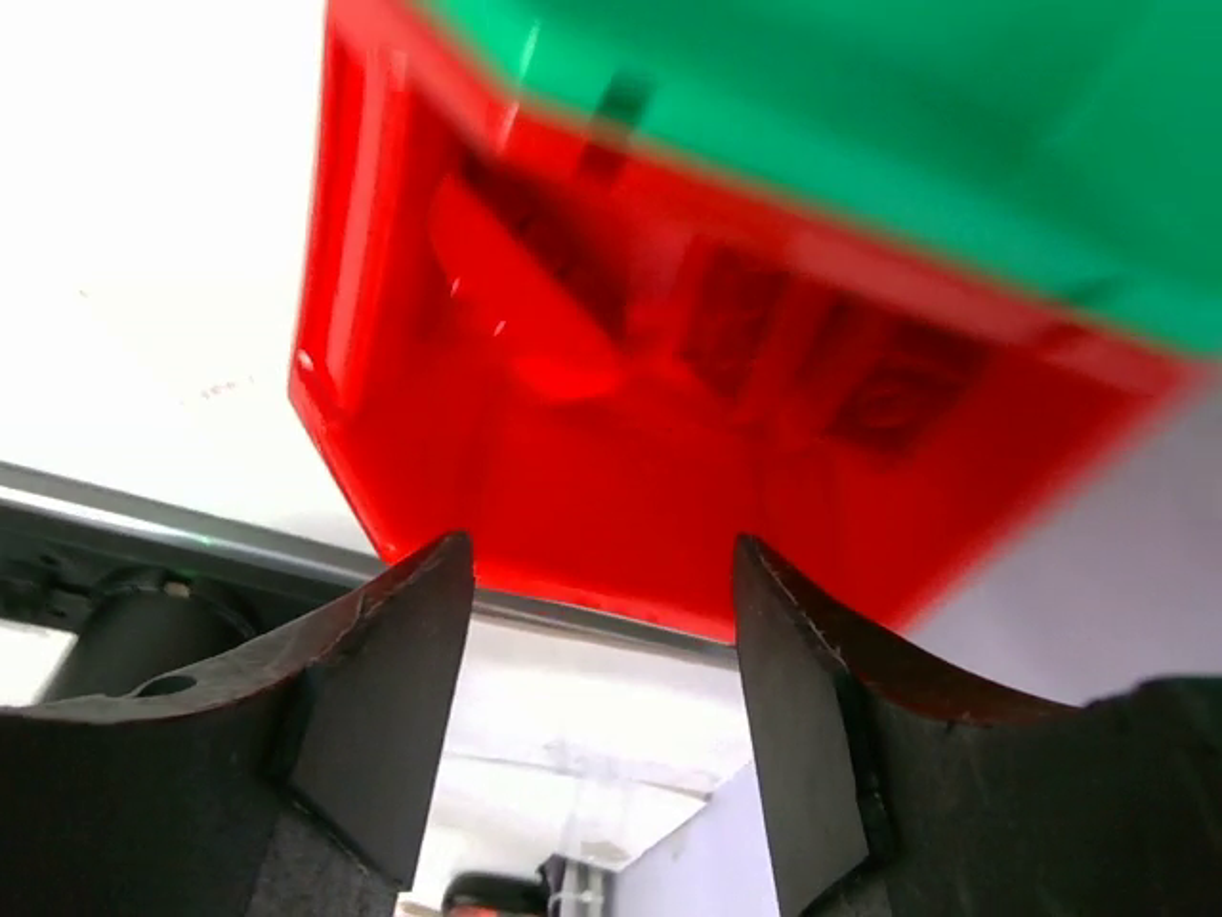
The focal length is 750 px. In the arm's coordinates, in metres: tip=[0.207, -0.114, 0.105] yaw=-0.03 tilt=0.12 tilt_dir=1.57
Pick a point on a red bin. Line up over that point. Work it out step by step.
Red bin: at (604, 358)
Going straight down, the gripper lands at: (609, 353)
Gap right in the picture ≈ -0.001 m
Gap up in the picture ≈ -0.002 m
Picture right, in the arm's axes = (cos(yaw), sin(yaw)) = (cos(-0.03), sin(-0.03)) = (1.000, -0.030)
Picture up, in the arm's axes = (-sin(yaw), cos(yaw)) = (0.030, 1.000)
Move = gap right * picture right + gap up * picture up = -0.001 * (1.000, -0.030) + (-0.002) * (0.030, 1.000) = (-0.001, -0.002) m
Goal = tip + move = (0.207, -0.114) + (-0.001, -0.002) = (0.206, -0.116) m
Distance to move = sqrt((-0.001)^2 + (-0.002)^2) = 0.002 m
Lined up before moving (within 0.02 m)? 0.002 < 0.02, so yes
